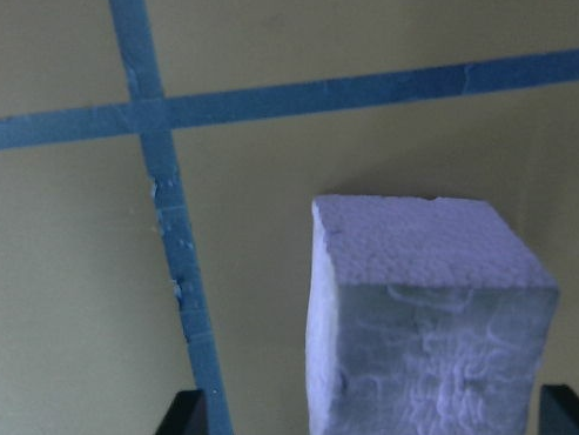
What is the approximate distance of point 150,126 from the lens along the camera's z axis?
0.562 feet

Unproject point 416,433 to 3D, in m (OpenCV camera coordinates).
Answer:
(0.033, 0.056, 0.141)

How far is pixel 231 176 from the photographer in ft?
0.583

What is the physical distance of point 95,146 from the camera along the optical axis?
0.174 meters

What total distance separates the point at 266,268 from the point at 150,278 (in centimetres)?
4.0

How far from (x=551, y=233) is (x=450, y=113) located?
59 millimetres

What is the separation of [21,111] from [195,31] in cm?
5.9

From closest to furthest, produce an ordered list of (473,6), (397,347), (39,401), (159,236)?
(397,347)
(473,6)
(159,236)
(39,401)

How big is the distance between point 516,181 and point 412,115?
0.043 metres

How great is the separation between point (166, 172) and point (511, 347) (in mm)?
114

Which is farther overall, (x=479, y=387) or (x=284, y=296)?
(x=284, y=296)

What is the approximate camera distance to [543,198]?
0.181m

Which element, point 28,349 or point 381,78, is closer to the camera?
point 381,78

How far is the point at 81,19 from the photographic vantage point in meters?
0.159

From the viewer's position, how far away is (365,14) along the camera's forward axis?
15.8 centimetres

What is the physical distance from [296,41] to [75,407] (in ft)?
0.519

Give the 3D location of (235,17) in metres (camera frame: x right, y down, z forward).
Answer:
(-0.016, -0.058, 0.158)

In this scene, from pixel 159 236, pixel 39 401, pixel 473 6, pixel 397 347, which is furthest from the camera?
pixel 39 401

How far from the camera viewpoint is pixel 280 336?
0.202m

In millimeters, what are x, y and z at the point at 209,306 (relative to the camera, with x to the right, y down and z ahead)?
(-28, 31, 197)

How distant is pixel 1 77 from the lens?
165 millimetres

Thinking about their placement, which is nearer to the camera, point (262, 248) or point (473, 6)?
point (473, 6)

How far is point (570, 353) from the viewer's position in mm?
206
